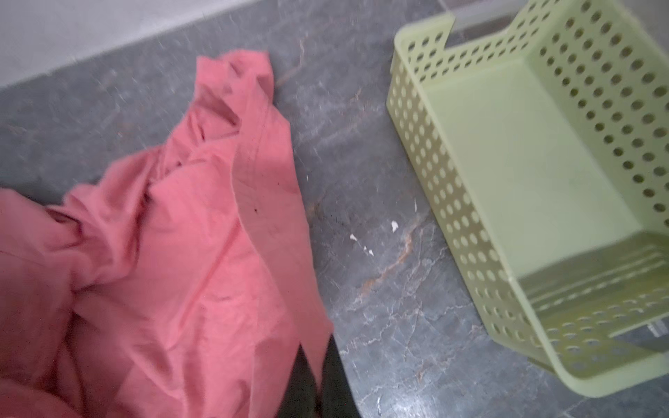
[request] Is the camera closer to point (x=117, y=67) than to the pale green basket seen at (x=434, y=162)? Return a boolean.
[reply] False
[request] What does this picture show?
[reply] It shows a robot's dark gripper at a rumpled pink cloth, with an empty light green perforated basket nearby on a grey surface.
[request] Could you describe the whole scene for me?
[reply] A crumpled pink cloth lies on a dark grey, marbled surface, with an empty pale green plastic basket full of round holes to its right. The dark tips of a gripper reach in from the bottom edge, over the cloth. A pale, whitish area runs along the top left.
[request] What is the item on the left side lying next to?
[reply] The pink cloth is lying next to a pale green basket.
